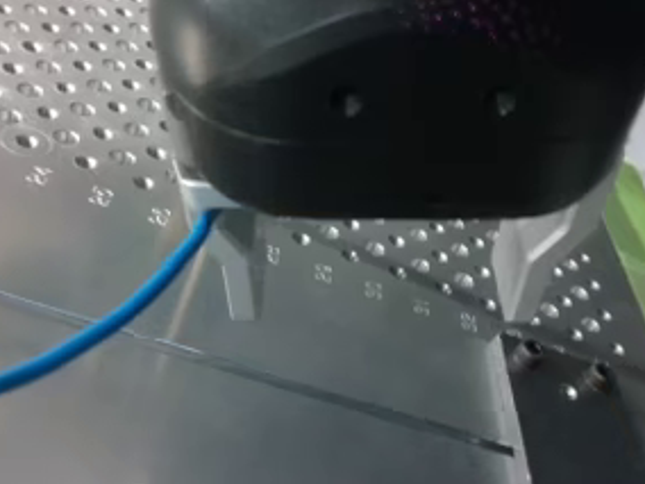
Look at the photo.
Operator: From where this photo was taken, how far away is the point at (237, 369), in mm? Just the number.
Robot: 201
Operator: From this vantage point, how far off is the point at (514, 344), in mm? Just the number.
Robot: 254
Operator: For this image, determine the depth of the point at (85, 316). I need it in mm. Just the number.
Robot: 194
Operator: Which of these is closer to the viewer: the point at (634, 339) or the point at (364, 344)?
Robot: point at (364, 344)
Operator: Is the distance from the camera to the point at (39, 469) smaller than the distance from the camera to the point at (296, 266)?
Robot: yes
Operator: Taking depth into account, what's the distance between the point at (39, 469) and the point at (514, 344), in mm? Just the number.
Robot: 167
